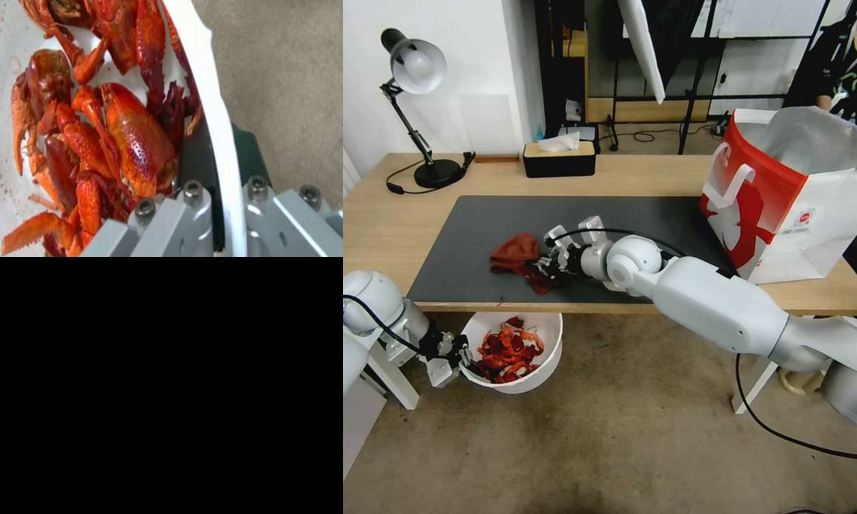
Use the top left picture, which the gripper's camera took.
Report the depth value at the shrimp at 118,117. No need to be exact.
0.15 m

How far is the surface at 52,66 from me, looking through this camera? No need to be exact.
0.17 m

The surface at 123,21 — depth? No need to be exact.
0.14 m

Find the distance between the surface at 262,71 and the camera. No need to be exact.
0.72 m

